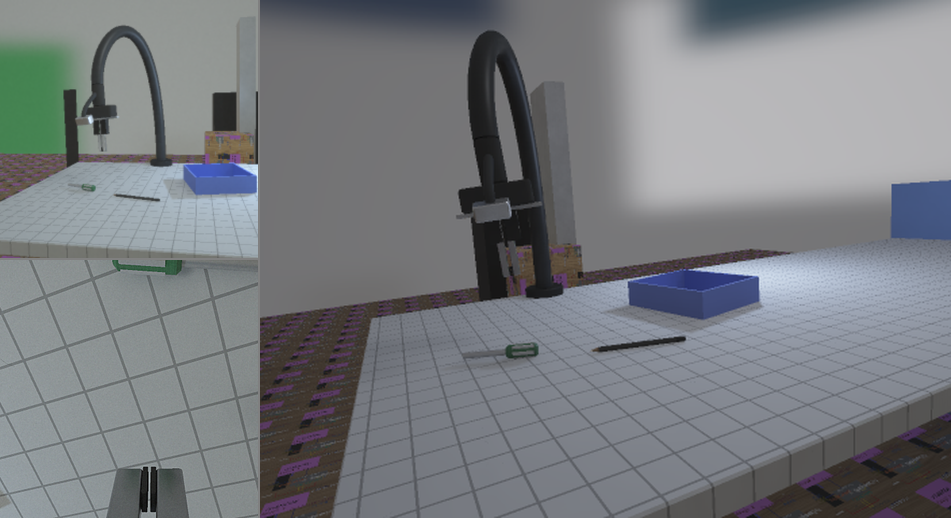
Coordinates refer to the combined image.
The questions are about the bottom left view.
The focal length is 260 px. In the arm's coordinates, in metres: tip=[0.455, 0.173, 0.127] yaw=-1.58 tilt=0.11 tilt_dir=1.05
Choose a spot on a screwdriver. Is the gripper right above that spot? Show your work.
Screwdriver: pixel (177, 265)
Where the gripper would land: (165, 394)
Offset right in the image ≈ 0.008 m
Offset up in the image ≈ 0.090 m
Image right, in the arm's axes = (cos(yaw), sin(yaw)) = (cos(-1.58), sin(-1.58)) = (-0.009, -1.000)
Image up, in the arm's axes = (-sin(yaw), cos(yaw)) = (1.000, -0.009)
Move = offset right × image right + offset up × image up = 0.008 × (-0.009, -1.000) + 0.090 × (1.000, -0.009) = (0.090, -0.009) m
Goal = tip + move = (0.455, 0.173) + (0.090, -0.009) = (0.545, 0.164) m
Distance to move = √(0.090² + (-0.009)²) = 0.090 m
Lined up (within 0.02 m)? 0.090 ≥ 0.02, so no
